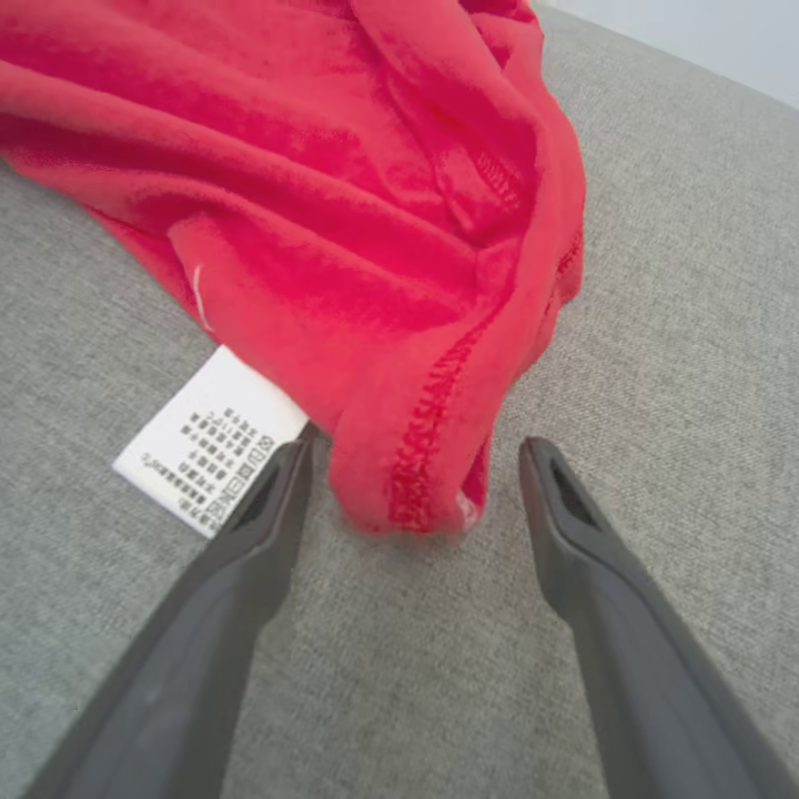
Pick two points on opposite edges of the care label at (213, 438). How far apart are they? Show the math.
True size: about 3.5 cm
Edges: (159, 504), (265, 378)
Size in the image = sqrt((265 - 159)^2 + (504 - 378)^2) = 165 px
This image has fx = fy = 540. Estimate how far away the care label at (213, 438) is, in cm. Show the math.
Depth = focal length * true size / size in the image = 540 * 3.5 / 165 = 11.5 cm
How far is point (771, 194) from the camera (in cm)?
20.9
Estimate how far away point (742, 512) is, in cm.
12.9
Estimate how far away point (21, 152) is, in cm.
14.3
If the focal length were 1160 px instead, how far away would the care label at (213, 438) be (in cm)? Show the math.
Depth = focal length * true size / size in the image = 1160 * 3.5 / 165 = 24.6 cm
